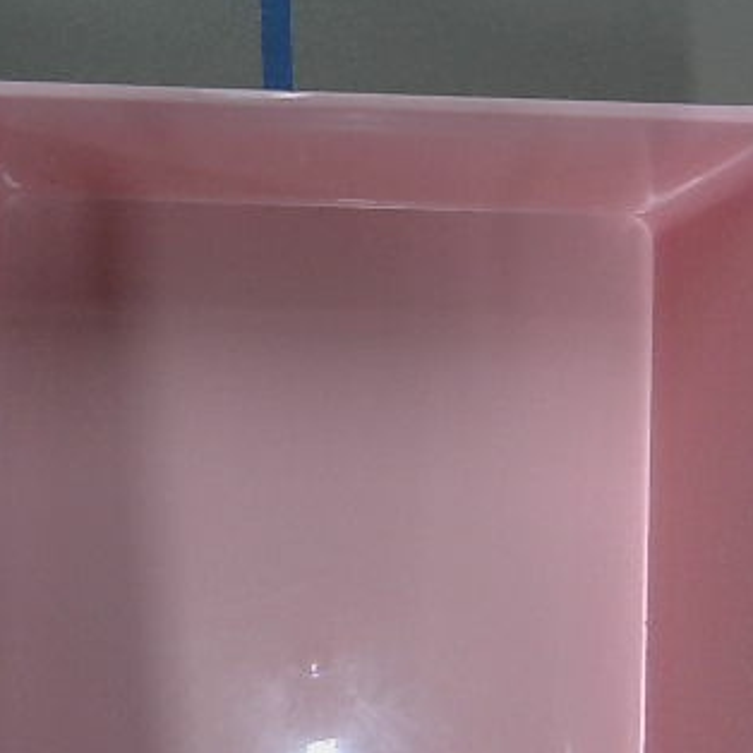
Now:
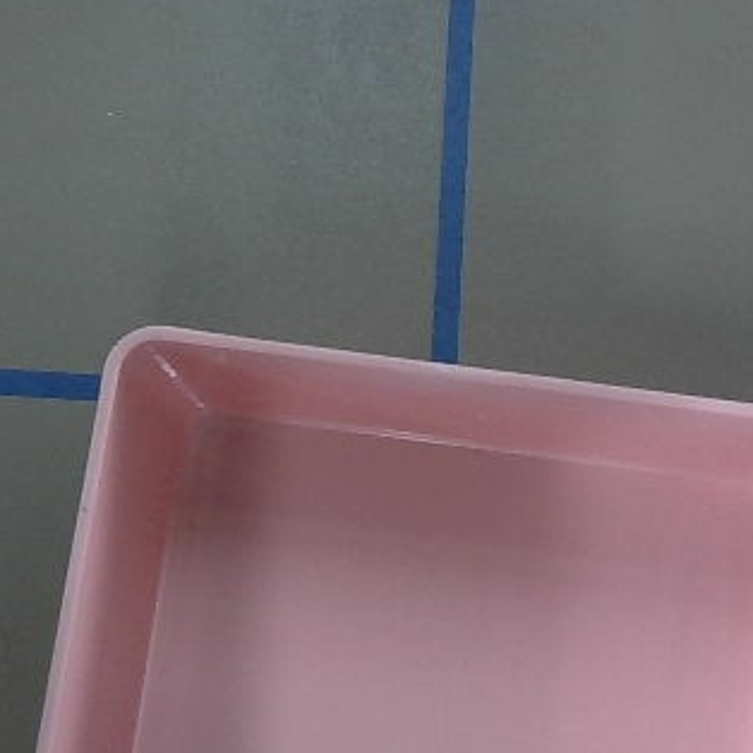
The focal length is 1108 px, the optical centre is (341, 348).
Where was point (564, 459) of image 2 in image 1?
[420, 208]
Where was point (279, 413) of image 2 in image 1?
[96, 188]
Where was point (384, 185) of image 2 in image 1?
out of view
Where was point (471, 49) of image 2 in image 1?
out of view
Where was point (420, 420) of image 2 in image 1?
[248, 176]
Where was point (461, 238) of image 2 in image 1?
out of view
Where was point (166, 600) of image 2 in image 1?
out of view
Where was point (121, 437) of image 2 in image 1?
out of view
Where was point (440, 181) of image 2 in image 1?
out of view
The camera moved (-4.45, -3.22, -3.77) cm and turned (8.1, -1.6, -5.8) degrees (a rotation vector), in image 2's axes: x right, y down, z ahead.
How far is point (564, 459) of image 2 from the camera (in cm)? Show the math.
In image 1: (420, 208)
Lens distortion: small
Without the rotation = (420, 208) rotated by (-8.1, 1.6, 5.8) degrees = (456, 375)
Parallax in x = 456 - 564 = -108 px
Pixels from centre = 456 - 341 = 115 px
Depth = (focal length * move right - pixels from centre * move ahead) / parallax = (1108 * (-4.45) - 115 * (-3.77)) / (-108) = (-4930.6 - (-433.55)) / (-108) = -4497.05 / (-108) = 41.6 cm
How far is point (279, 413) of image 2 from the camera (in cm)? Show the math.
In image 1: (96, 188)
Lens distortion: small
Without the rotation = (96, 188) rotated by (-8.1, 1.6, 5.8) degrees = (140, 324)
Parallax in x = 140 - 279 = -139 px
Pixels from centre = 140 - 341 = -201 px
Depth = (focal length * move right - pixels from centre * move ahead) / parallax = (1108 * (-4.45) - (-201) * (-3.77)) / (-139) = (-4930.6 - 757.77) / (-139) = -5688.37 / (-139) = 40.9 cm
